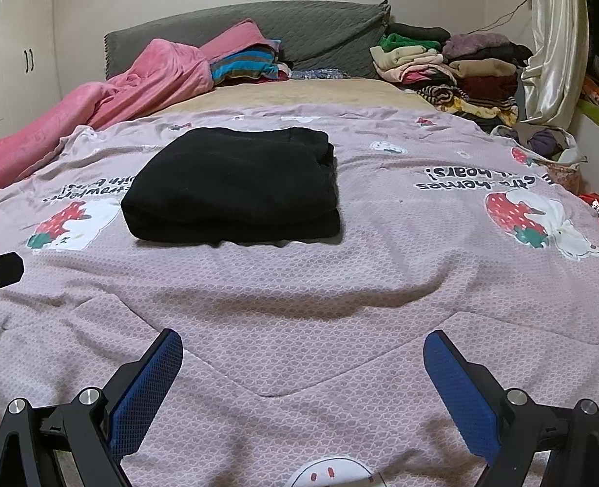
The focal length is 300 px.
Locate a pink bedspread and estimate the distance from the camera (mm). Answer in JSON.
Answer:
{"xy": [354, 281], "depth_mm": 199}

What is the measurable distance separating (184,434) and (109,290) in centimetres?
12.6

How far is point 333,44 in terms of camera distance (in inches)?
67.81

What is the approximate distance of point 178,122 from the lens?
69.6cm

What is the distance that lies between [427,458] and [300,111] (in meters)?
0.710

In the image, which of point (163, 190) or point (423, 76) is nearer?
point (163, 190)

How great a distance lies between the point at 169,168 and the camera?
0.255 m

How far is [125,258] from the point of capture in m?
0.225

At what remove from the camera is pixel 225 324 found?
17.9 centimetres

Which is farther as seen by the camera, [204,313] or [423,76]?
[423,76]

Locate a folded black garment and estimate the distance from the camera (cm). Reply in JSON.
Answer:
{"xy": [233, 186], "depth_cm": 24.5}

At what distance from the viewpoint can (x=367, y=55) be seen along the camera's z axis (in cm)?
175.5

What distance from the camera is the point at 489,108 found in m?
1.384

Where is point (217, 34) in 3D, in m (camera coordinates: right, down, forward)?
(-0.588, -1.487, 1.683)

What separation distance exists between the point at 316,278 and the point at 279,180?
0.091 meters

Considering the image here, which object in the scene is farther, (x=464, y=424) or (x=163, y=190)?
(x=163, y=190)

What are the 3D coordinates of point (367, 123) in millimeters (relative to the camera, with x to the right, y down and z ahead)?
(142, -252, 581)

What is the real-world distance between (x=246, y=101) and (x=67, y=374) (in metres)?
1.055

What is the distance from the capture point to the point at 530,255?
22.5 centimetres
